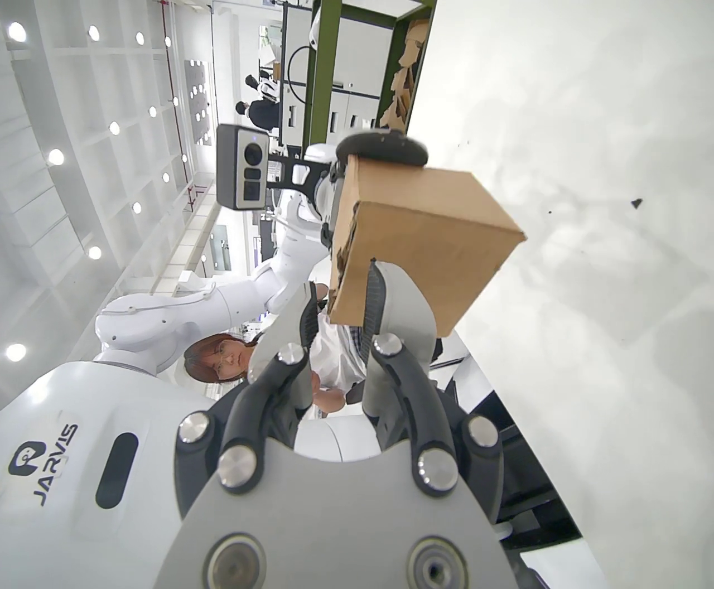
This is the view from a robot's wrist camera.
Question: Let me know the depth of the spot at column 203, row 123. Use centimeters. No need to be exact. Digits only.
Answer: 597

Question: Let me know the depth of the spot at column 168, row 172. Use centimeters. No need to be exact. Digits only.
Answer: 565

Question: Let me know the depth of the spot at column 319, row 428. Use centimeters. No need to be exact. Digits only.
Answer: 41

